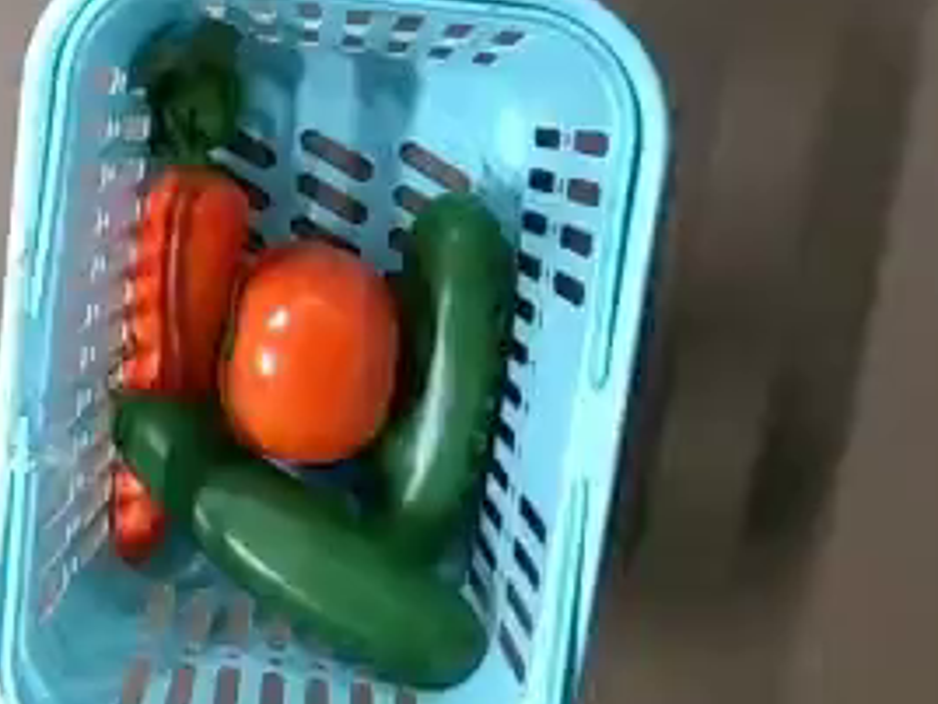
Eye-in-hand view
- 3D distance between the light-blue shopping basket at (586, 541) and the tomato at (309, 355): 12.5 cm
- width of the tomato: 6.6 cm
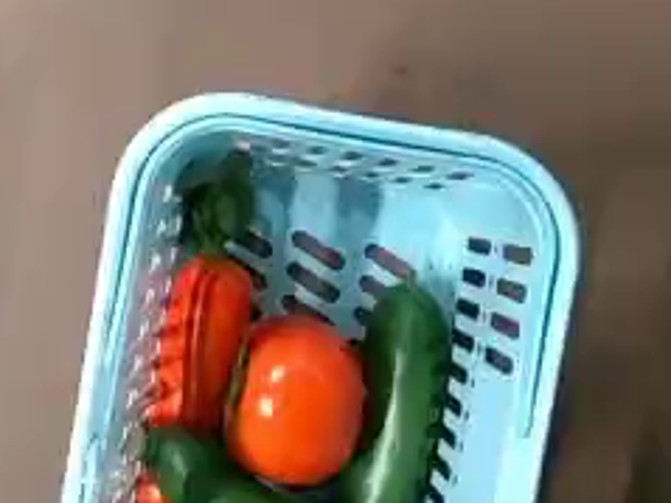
- 3D distance between the shopping basket at (501, 420) and the tomato at (296, 400): 10.1 cm
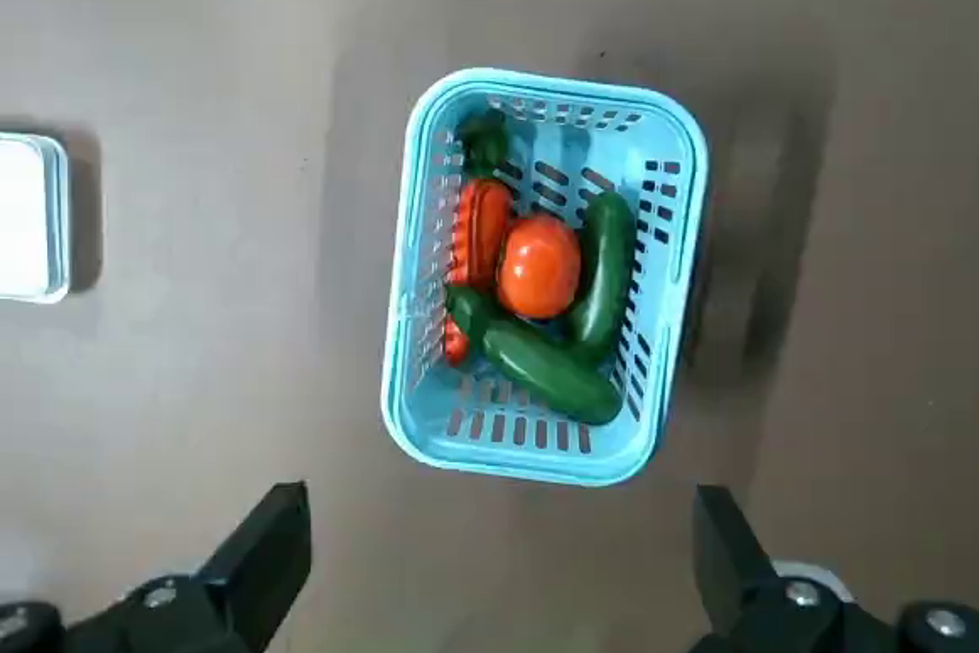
- 3D distance between the tomato at (540, 269) and the red vegetable at (476, 237): 6.7 cm
